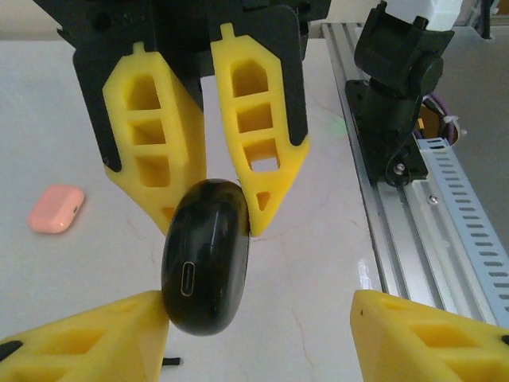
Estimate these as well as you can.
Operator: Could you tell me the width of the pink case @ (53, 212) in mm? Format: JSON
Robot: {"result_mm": 45}
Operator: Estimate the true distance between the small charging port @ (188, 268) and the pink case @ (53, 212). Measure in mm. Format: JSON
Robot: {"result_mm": 319}
